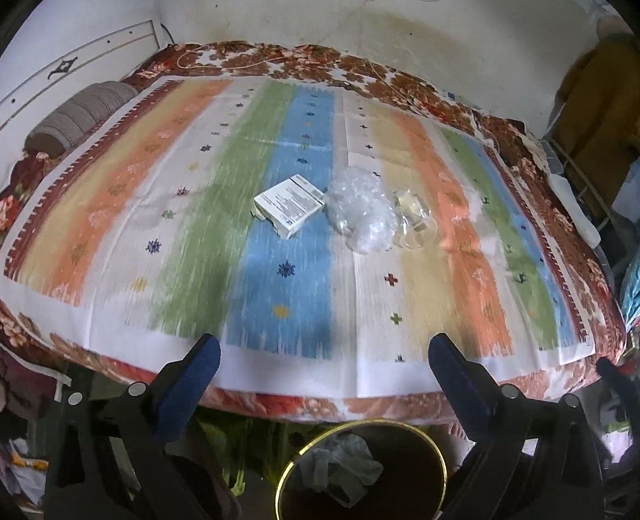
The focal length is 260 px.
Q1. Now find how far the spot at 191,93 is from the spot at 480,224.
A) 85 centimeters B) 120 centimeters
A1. A

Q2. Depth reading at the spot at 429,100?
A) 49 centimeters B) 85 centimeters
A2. B

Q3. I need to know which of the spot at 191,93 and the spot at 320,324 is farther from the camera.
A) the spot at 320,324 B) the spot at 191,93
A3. B

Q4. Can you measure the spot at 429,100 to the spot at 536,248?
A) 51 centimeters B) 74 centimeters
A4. B

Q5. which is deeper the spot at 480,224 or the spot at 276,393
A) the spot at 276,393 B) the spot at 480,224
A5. B

